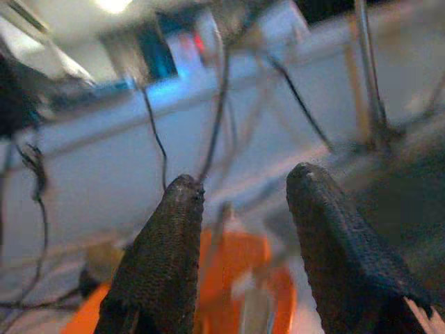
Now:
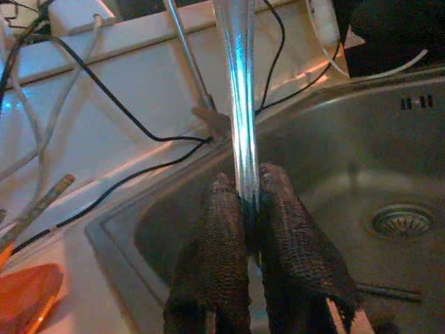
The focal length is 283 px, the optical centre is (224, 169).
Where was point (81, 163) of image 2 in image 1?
[254, 159]
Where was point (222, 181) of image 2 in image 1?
on the gripper
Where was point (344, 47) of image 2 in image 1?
out of view
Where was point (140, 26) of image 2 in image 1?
[325, 34]
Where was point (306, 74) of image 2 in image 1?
out of view
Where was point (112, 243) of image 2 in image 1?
hidden
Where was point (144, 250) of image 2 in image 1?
hidden
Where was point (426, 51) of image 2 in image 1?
out of view
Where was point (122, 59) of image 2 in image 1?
[301, 65]
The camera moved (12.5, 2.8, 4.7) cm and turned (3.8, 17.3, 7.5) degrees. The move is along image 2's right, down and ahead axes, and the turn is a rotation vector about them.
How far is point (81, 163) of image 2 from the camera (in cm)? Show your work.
In image 1: (254, 159)
Lens distortion: small
Without the rotation = (254, 159) rotated by (-3.8, -17.3, -7.5) degrees = (168, 180)
Shift in x = 168 - 81 = 87 px
Pixels from centre = 168 - 224 = -56 px
Depth = (focal length * move right - pixels from centre * move ahead) / shift = (283 * 12.5 - (-56) * 4.7) / 87 = (3537.5 - (-263.2)) / 87 = 3800.7 / 87 = 43.7 cm
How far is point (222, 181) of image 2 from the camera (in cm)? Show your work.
In image 1: it moves with the camera, so can't triangulate
Estimated depth ~ 9.3 cm
